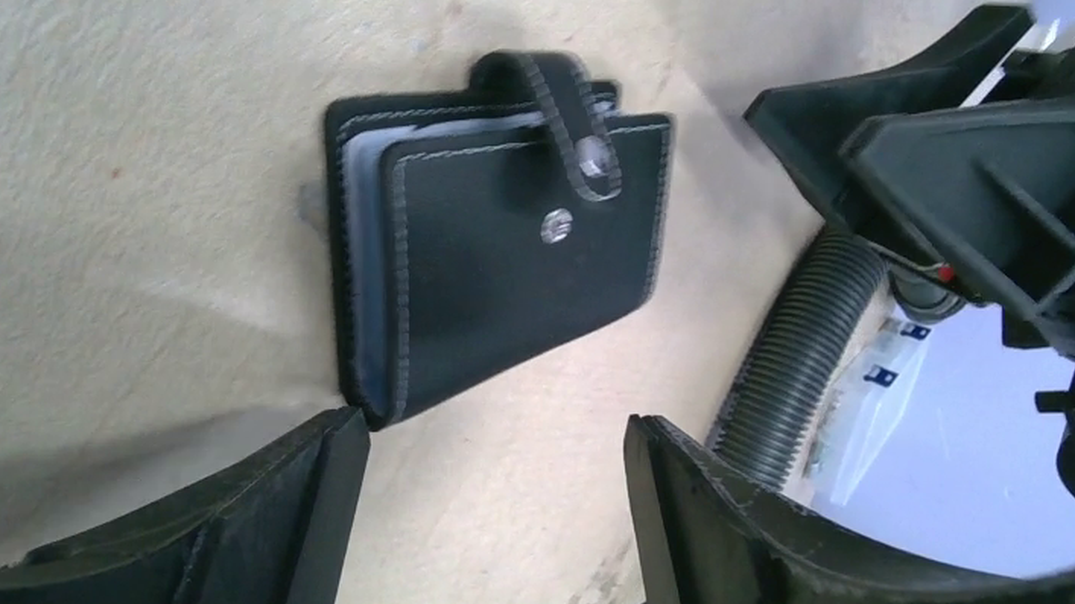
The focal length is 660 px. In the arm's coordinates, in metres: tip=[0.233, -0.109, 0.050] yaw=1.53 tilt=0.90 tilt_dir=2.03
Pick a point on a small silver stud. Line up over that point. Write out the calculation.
Small silver stud: pixel (557, 227)
Going straight down, the gripper lands at: (429, 385)
Offset right in the picture: about 0.042 m
Offset up in the picture: about 0.032 m
Picture right, in the arm's axes = (cos(yaw), sin(yaw)) = (cos(1.53), sin(1.53)) = (0.041, 0.999)
Picture up, in the arm's axes = (-sin(yaw), cos(yaw)) = (-0.999, 0.041)
Move = offset right * picture right + offset up * picture up = 0.042 * (0.041, 0.999) + 0.032 * (-0.999, 0.041) = (-0.030, 0.043) m
New position = tip + move = (0.233, -0.109) + (-0.030, 0.043) = (0.203, -0.066) m
Length of the move = sqrt((-0.030)^2 + 0.043^2) = 0.052 m
Already lined up (within 0.02 m)? 0.052 >= 0.02, so no
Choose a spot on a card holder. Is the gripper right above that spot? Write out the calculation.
Card holder: pixel (497, 180)
Going straight down, the gripper lands at: (429, 385)
Offset right in the picture: about 0.021 m
Offset up in the picture: about 0.048 m
Picture right, in the arm's axes = (cos(yaw), sin(yaw)) = (cos(1.53), sin(1.53)) = (0.041, 0.999)
Picture up, in the arm's axes = (-sin(yaw), cos(yaw)) = (-0.999, 0.041)
Move = offset right * picture right + offset up * picture up = 0.021 * (0.041, 0.999) + 0.048 * (-0.999, 0.041) = (-0.047, 0.023) m
New position = tip + move = (0.233, -0.109) + (-0.047, 0.023) = (0.186, -0.086) m
Length of the move = sqrt((-0.047)^2 + 0.023^2) = 0.052 m
Lined up (within 0.02 m)? 0.052 >= 0.02, so no
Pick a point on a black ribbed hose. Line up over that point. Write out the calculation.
Black ribbed hose: pixel (833, 280)
Going straight down, the gripper lands at: (429, 385)
Offset right in the picture: about 0.308 m
Offset up in the picture: about -0.066 m (as if seen from straight overhead; perspective puts the point's pixel above the landing spot)
Picture right, in the arm's axes = (cos(yaw), sin(yaw)) = (cos(1.53), sin(1.53)) = (0.041, 0.999)
Picture up, in the arm's axes = (-sin(yaw), cos(yaw)) = (-0.999, 0.041)
Move = offset right * picture right + offset up * picture up = 0.308 * (0.041, 0.999) + (-0.066) * (-0.999, 0.041) = (0.079, 0.305) m
New position = tip + move = (0.233, -0.109) + (0.079, 0.305) = (0.312, 0.196) m
Length of the move = sqrt(0.079^2 + 0.305^2) = 0.315 m
Already lined up (within 0.02 m)? 0.315 >= 0.02, so no
